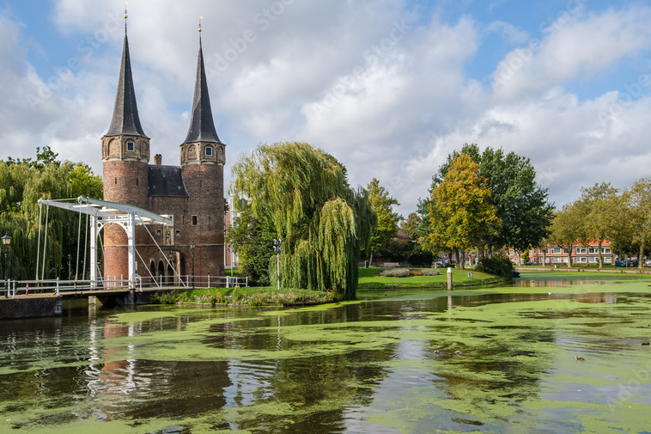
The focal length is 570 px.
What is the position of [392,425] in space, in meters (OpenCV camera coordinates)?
(0.84, 2.64, 7.31)

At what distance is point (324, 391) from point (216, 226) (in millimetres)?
32013

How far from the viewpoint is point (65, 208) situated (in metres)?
28.4

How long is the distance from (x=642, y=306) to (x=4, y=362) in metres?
22.6

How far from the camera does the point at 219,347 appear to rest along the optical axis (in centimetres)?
1389

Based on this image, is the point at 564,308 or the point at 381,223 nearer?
the point at 564,308

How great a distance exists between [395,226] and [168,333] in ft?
154

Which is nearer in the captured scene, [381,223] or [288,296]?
[288,296]

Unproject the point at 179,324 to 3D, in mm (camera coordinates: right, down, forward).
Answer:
(-5066, 3729, 19667)

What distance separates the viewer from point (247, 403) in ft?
27.5

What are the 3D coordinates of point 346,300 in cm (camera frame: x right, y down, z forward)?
(106, 425, 2927)

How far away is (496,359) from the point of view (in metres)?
11.8

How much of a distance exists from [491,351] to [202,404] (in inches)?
279

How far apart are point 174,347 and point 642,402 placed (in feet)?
32.8

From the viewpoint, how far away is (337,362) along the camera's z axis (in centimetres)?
1178

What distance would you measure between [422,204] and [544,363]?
47.8 m

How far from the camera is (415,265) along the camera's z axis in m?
63.9

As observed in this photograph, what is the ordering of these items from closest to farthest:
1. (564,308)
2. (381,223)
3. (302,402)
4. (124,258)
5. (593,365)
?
(302,402) < (593,365) < (564,308) < (124,258) < (381,223)

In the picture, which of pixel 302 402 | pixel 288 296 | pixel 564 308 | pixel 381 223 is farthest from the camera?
pixel 381 223

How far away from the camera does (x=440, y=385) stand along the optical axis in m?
9.49

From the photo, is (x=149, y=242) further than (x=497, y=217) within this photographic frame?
No

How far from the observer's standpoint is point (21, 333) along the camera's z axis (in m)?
18.0

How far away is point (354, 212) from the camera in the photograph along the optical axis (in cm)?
3037
